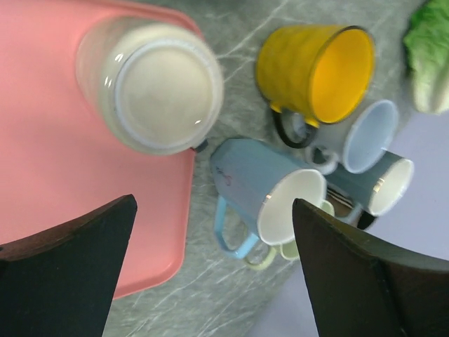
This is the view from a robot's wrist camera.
### State the distance between the gripper fingertips and the mug seen at 259,180. I need it in inches. Format: JSON
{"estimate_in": 3.9}

### how far ahead of the gripper tips is the pink tray seen at 64,166 along its axis
I need it in inches. Format: JSON
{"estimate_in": 2.8}

### Lateral shift needed to align the end effector with the pink tray seen at 64,166 in inches? Format: JSON Use signs: + is right.
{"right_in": -5.3}

